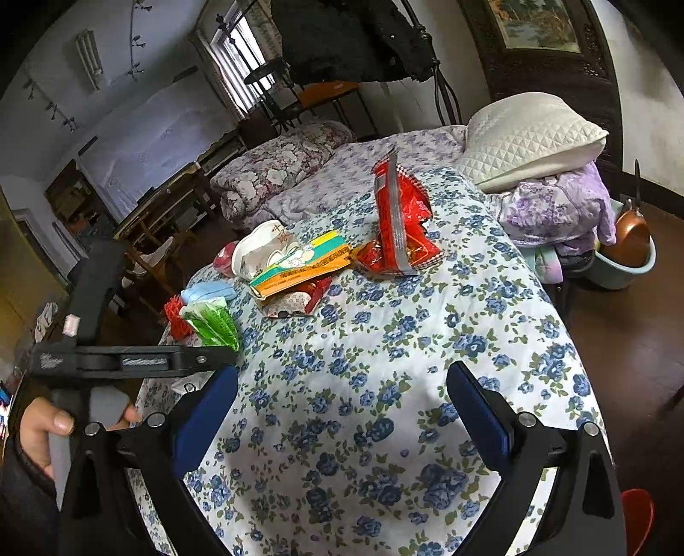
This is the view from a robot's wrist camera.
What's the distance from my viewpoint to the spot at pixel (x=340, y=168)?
120.5 centimetres

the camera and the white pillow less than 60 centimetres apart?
Yes

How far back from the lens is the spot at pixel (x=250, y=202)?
114.8 centimetres

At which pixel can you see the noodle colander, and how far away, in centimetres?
I can't answer that: there isn't a noodle colander in the photo.

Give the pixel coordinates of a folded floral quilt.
(x=278, y=171)

